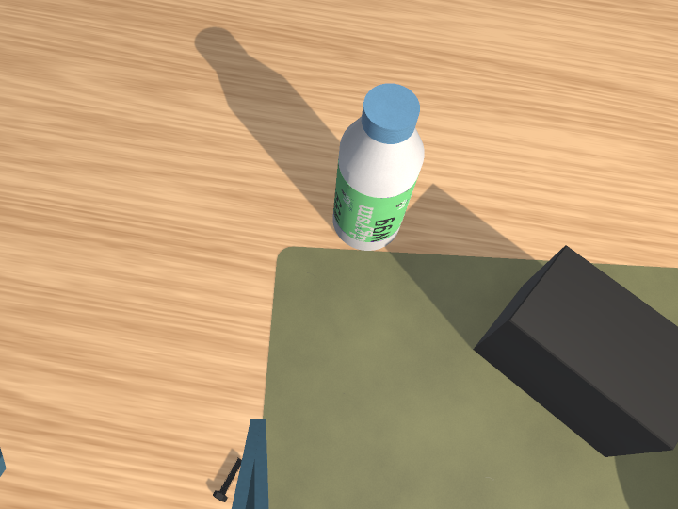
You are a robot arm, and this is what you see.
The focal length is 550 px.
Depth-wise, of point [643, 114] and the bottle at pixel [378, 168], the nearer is the bottle at pixel [378, 168].
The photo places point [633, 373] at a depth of 30.0 cm.
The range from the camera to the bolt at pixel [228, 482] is 32.9 cm.
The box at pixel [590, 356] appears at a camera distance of 30.2 cm.
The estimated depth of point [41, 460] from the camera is 33.3 cm.
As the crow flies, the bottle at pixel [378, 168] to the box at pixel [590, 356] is 15.7 cm.
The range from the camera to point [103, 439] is 34.0 cm.
